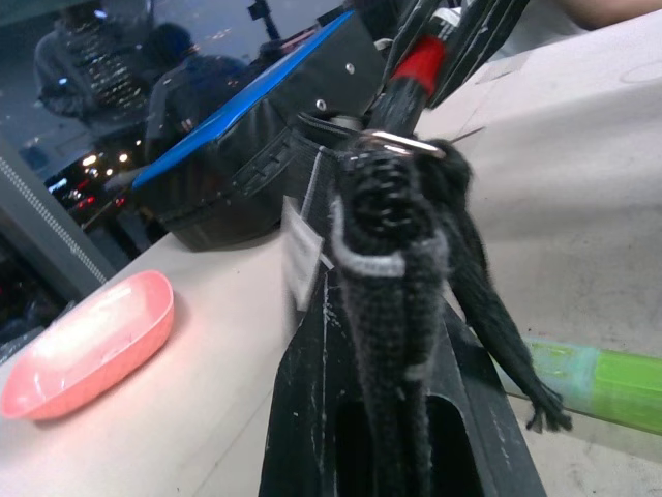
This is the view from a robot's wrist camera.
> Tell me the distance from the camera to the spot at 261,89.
42.4 centimetres
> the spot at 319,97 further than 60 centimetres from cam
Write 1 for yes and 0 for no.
0
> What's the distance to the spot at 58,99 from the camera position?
122.9 centimetres
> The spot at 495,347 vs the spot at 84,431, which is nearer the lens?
The spot at 495,347
